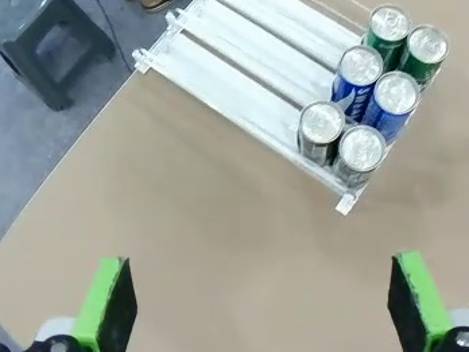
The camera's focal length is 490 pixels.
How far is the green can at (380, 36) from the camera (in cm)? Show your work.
True span: about 4.7 cm
Opposite edges: (367, 32), (404, 44)
Span in the image = sqrt((404 - 367)^2 + (44 - 32)^2) = 39 px
Distance = focal length * true span / span in the image = 490 * 4.7 / 39 = 59.1 cm
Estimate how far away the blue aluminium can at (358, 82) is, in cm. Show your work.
True span: about 4.3 cm
Opposite edges: (337, 73), (372, 88)
Span in the image = sqrt((372 - 337)^2 + (88 - 73)^2) = 38 px
Distance = focal length * true span / span in the image = 490 * 4.3 / 38 = 55.4 cm
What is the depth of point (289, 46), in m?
0.71
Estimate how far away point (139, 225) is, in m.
0.64
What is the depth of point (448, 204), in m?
0.63
